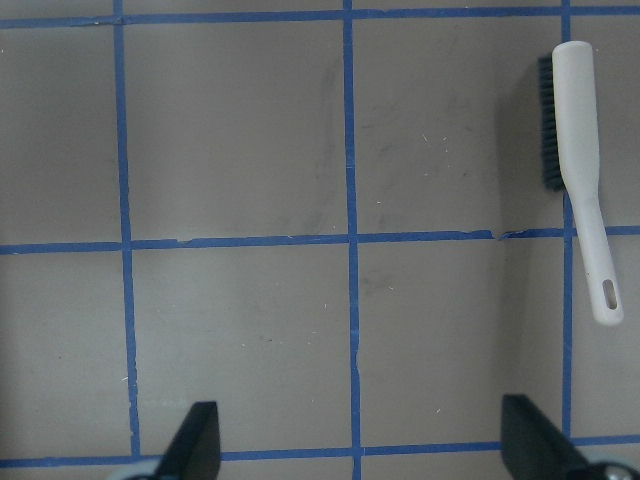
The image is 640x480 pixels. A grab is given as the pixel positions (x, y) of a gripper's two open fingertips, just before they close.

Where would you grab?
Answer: [[540, 179], [600, 171]]

